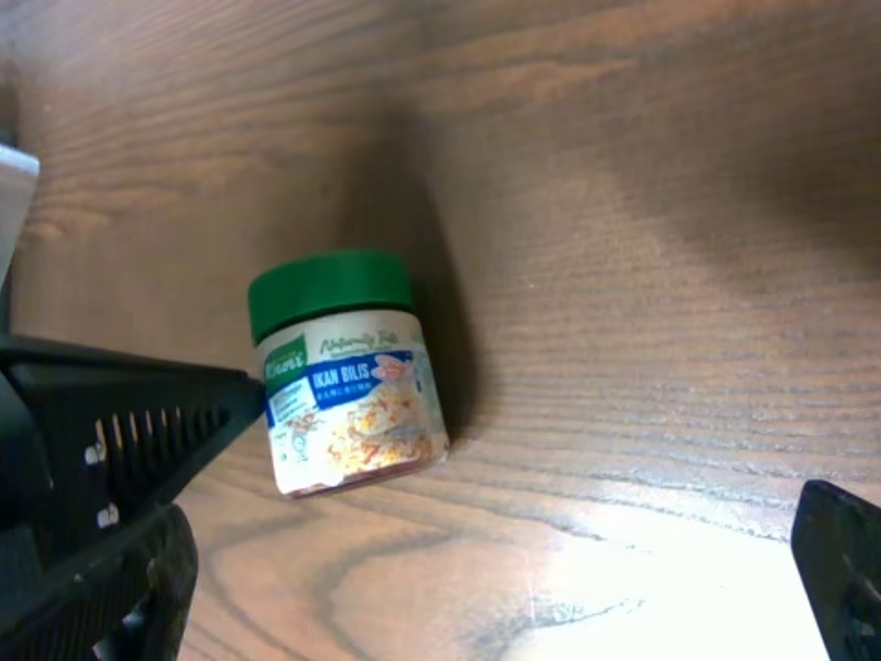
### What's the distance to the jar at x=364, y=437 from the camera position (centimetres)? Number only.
20.4

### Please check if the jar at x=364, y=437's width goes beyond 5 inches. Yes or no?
No

